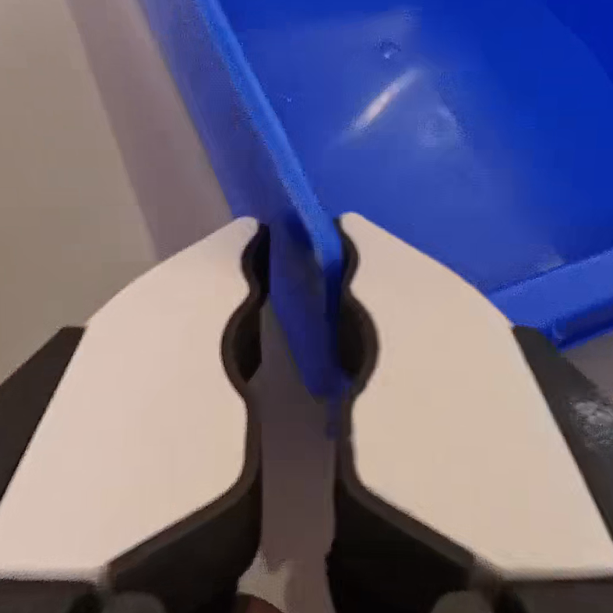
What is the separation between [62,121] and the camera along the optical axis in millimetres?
236

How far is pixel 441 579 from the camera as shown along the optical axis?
2.65 inches

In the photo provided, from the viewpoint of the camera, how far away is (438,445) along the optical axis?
77 mm

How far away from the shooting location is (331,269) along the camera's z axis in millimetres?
118

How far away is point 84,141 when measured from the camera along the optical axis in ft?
0.76

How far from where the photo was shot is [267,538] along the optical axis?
0.589 feet

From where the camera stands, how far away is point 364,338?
9.6 centimetres

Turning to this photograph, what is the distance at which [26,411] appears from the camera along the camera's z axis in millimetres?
81

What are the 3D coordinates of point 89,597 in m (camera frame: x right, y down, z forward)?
(-0.021, 0.028, 0.063)

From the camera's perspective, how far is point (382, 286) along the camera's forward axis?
104 millimetres
